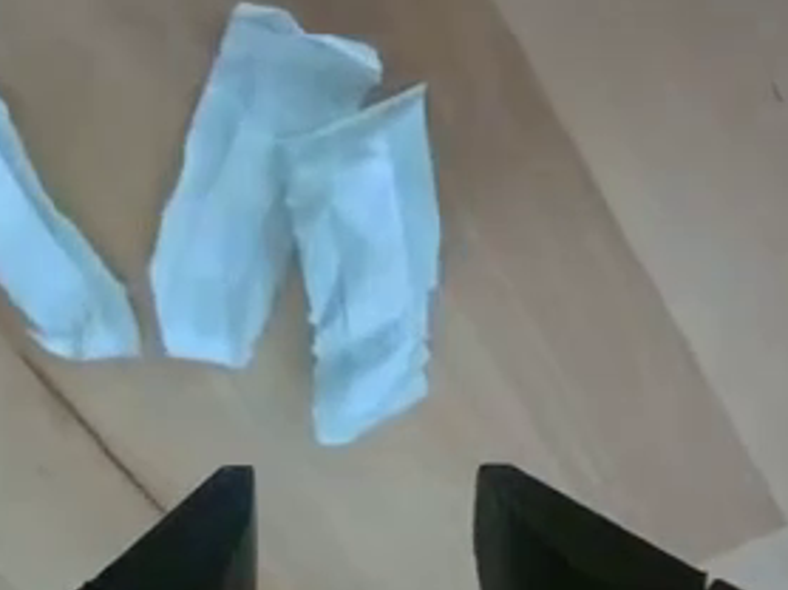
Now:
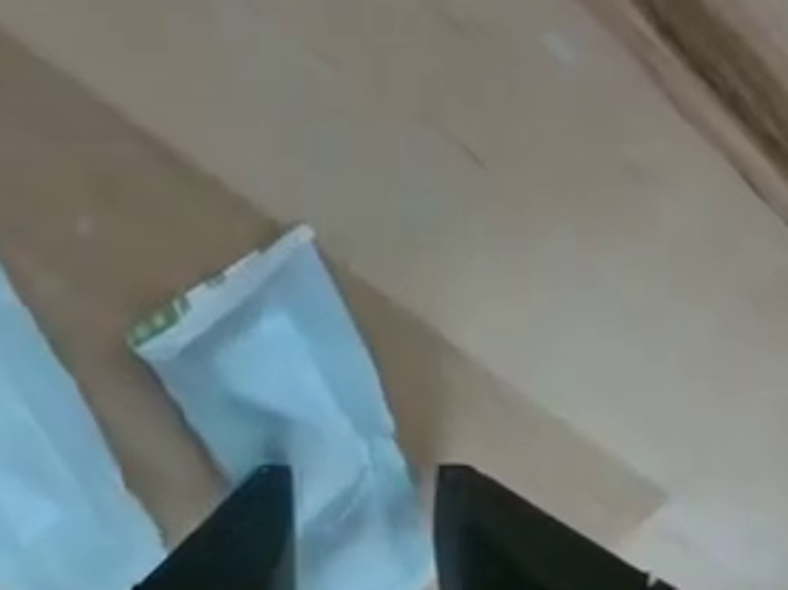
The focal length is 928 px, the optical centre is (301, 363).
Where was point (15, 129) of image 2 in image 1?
[511, 124]
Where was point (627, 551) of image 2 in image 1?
[744, 552]
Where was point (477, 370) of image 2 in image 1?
[706, 379]
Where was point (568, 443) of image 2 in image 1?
[740, 454]
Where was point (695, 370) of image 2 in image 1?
out of view
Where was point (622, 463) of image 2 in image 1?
[769, 483]
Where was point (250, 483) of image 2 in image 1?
on the gripper
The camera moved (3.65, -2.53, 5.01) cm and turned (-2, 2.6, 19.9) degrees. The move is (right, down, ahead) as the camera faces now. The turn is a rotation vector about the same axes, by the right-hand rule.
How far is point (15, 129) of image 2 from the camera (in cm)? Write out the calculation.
Match in image 1: (511, 124)
Lens distortion: small
With the camera's turn undone = (511, 124) rotated by (2, -2.6, -19.9) degrees = (371, 41)
Disparity in x = 371 − 15 = 356 px
Pixels from centre = 371 − 301 = 70 px
Depth = (focal length × move right − pixels from centre × move ahead) ÷ disparity = (928 × 3.65 − 70 × 5.01) ÷ 356 = (3387.2 − 350.7) ÷ 356 = 3036.5 ÷ 356 = 8.5 cm
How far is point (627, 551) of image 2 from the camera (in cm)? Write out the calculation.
Match in image 1: (744, 552)
Lens distortion: small
With the camera's turn undone = (744, 552) rotated by (2, -2.6, -19.9) degrees = (724, 365)
Disparity in y = 365 − 551 = -186 px
Pixels from centre = 365 − 363 = 2 px
Depth = (focal length × move down − pixels from centre × move ahead) ÷ disparity = (928 × (-2.53) − 2 × 5.01) ÷ (-186) = (-2347.84 − 10.02) ÷ (-186) = -2357.86 ÷ (-186) = 12.7 cm
